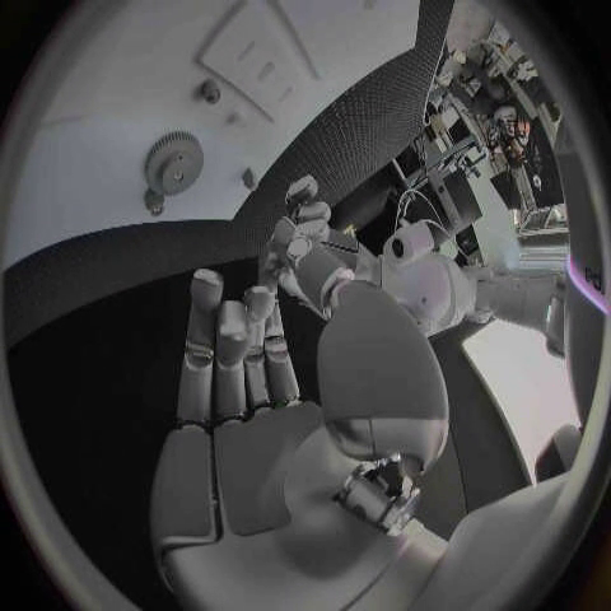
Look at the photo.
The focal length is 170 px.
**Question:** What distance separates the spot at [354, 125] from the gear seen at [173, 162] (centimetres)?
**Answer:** Around 29.6 centimetres, point to point.

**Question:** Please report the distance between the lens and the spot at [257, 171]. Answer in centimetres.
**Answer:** That's 22.6 centimetres.

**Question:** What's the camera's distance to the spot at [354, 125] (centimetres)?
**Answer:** I'd estimate 23.9 centimetres.

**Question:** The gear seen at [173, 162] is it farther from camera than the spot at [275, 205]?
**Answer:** no

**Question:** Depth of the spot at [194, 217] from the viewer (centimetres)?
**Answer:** It's about 21.8 centimetres away.

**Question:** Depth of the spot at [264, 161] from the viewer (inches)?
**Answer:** 8.5 inches.

